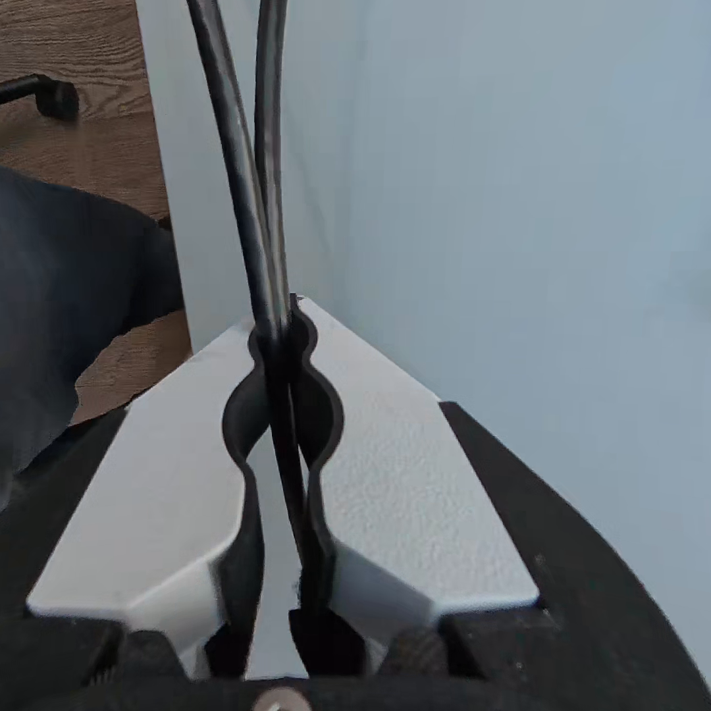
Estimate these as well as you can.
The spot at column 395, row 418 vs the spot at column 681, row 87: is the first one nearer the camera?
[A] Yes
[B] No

A

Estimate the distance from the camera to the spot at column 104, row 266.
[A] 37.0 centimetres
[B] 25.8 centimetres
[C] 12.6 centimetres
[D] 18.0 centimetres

A

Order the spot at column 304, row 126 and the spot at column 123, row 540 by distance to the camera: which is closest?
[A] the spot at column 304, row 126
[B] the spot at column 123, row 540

B

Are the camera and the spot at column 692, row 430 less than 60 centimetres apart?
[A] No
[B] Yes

B

